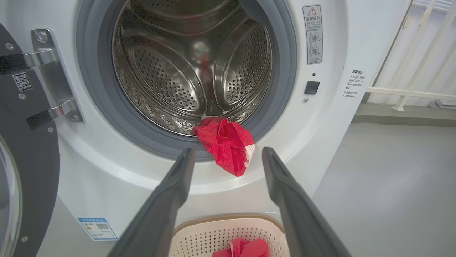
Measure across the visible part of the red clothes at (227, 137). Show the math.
Real size: about 7.2 cm
Edges: (214, 156), (237, 124)
Size in pixels = sqrt((237 - 214)^2 + (156 - 124)^2) = 39 px
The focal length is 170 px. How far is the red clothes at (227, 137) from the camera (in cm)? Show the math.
Distance = focal length * real size / size in pixels = 170 * 7.2 / 39 = 31.4 cm
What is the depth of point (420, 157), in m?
0.88
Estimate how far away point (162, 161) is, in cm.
34.3
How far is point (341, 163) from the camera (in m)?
0.82
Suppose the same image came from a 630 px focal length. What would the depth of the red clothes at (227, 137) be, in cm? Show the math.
Distance = focal length * real size / size in pixels = 630 * 7.2 / 39 = 116.3 cm
